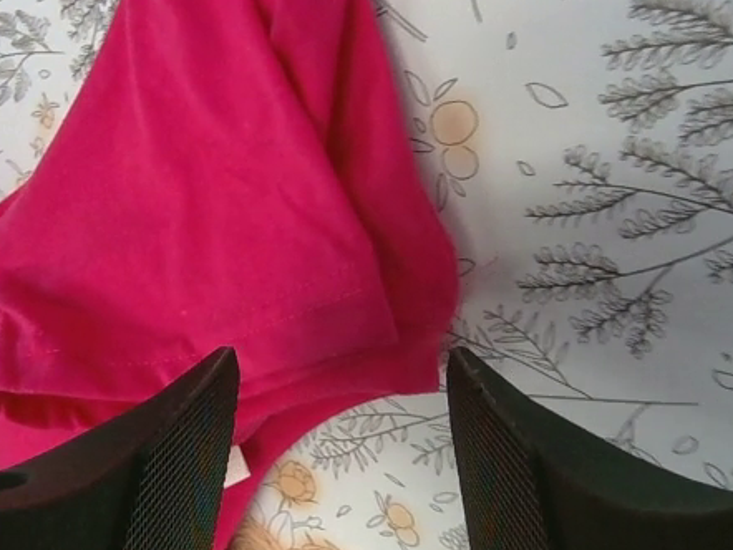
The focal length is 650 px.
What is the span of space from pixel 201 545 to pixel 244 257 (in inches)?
3.68

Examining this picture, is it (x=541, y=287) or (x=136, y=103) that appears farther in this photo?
(x=136, y=103)

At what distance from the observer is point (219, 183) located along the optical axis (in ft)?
0.619

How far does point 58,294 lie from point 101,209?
36mm

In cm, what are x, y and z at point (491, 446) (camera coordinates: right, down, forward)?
(1.9, 2.7, 10.2)

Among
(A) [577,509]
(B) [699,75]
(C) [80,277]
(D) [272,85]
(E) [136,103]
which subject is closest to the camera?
(A) [577,509]

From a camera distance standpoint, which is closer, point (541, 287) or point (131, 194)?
point (541, 287)

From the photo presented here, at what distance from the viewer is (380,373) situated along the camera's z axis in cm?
17.8

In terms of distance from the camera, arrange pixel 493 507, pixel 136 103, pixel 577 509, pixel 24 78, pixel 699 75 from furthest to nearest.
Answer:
pixel 24 78
pixel 136 103
pixel 699 75
pixel 493 507
pixel 577 509

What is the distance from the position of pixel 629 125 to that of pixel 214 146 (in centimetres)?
10.9

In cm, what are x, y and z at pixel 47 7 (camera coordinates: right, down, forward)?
(-11.7, -9.8, 23.3)

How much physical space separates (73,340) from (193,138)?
0.260 ft

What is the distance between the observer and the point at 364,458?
217 mm

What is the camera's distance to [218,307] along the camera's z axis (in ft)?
0.635

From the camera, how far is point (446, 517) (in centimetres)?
20.5

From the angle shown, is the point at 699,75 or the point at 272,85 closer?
the point at 699,75

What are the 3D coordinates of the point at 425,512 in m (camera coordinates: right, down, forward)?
(0.019, 0.077, 0.210)

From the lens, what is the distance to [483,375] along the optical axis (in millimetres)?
125

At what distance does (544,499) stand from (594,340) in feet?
0.309

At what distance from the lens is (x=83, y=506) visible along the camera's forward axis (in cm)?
6.3

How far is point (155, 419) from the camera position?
0.098 meters

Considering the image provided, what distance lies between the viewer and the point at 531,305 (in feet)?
0.550

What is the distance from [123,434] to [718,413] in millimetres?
130
